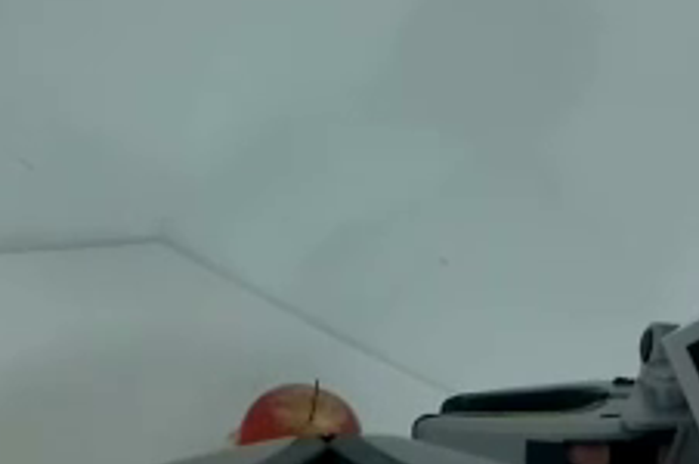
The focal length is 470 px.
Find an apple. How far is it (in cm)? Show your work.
Pixel: (298, 416)
Edges: (246, 416), (351, 407)
Apparent size = √((351 − 246)² + (416 − 407)²) = 105 px
Real size ≈ 6.6 cm
Distance from the camera = focal length × real size ÷ apparent size = 470 × 6.6 ÷ 105 = 29.5 cm
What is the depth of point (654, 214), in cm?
51.1
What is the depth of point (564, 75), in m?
0.545
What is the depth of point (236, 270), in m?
0.690
